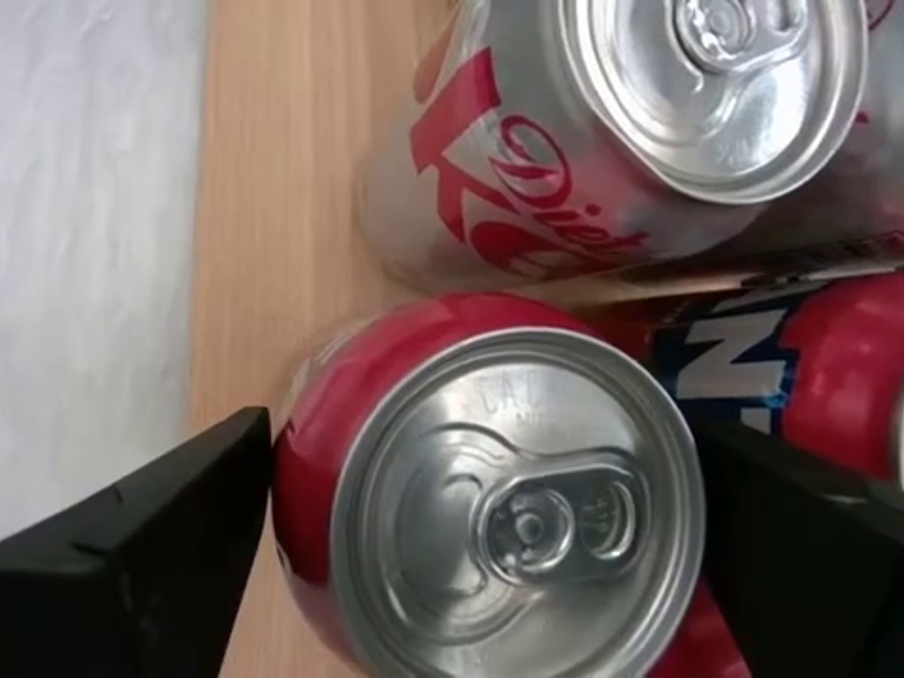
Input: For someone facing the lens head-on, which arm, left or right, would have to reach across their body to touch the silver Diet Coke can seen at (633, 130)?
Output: right
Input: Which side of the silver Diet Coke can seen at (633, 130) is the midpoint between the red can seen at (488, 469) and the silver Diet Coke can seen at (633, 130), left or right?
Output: left
